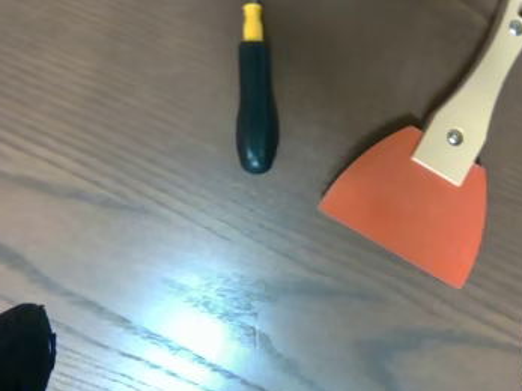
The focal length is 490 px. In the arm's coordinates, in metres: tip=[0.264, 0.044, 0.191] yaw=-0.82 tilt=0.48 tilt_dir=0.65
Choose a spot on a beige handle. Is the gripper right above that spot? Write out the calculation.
Beige handle: at (455, 139)
Going straight down, the gripper lands at: (274, 226)
Gap right in the image ≈ 0.106 m
Gap up in the image ≈ 0.053 m
Image right, in the arm's axes = (cos(yaw), sin(yaw)) = (cos(-0.82), sin(-0.82)) = (0.682, -0.731)
Image up, in the arm's axes = (-sin(yaw), cos(yaw)) = (0.731, 0.682)
Move = gap right * image right + gap up * image up = 0.106 * (0.682, -0.731) + 0.053 * (0.731, 0.682) = (0.111, -0.041) m
New position = tip + move = (0.264, 0.044) + (0.111, -0.041) = (0.375, 0.003) m
Distance to move = sqrt(0.111^2 + (-0.041)^2) = 0.118 m
Lined up (within 0.02 m)? 0.118 >= 0.02, so no
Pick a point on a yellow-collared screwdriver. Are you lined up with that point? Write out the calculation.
Yellow-collared screwdriver: at (256, 122)
Going straight down, the gripper lands at: (274, 226)
Gap right in the image ≈ -0.011 m
Gap up in the image ≈ 0.060 m
Image right, in the arm's axes = (cos(yaw), sin(yaw)) = (cos(-0.82), sin(-0.82)) = (0.682, -0.731)
Image up, in the arm's axes = (-sin(yaw), cos(yaw)) = (0.731, 0.682)
Move = gap right * image right + gap up * image up = -0.011 * (0.682, -0.731) + 0.060 * (0.731, 0.682) = (0.036, 0.049) m
New position = tip + move = (0.264, 0.044) + (0.036, 0.049) = (0.300, 0.093) m
Distance to move = sqrt(0.036^2 + 0.049^2) = 0.061 m
Lined up (within 0.02 m)? 0.061 >= 0.02, so no
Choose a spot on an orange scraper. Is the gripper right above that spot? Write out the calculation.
Orange scraper: at (406, 194)
Going straight down, the gripper lands at: (274, 226)
Gap right in the image ≈ 0.077 m
Gap up in the image ≈ 0.020 m
Image right, in the arm's axes = (cos(yaw), sin(yaw)) = (cos(-0.82), sin(-0.82)) = (0.682, -0.731)
Image up, in the arm's axes = (-sin(yaw), cos(yaw)) = (0.731, 0.682)
Move = gap right * image right + gap up * image up = 0.077 * (0.682, -0.731) + 0.020 * (0.731, 0.682) = (0.067, -0.043) m
New position = tip + move = (0.264, 0.044) + (0.067, -0.043) = (0.331, 0.001) m
Distance to move = sqrt(0.067^2 + (-0.043)^2) = 0.080 m
Lined up (within 0.02 m)? 0.080 >= 0.02, so no
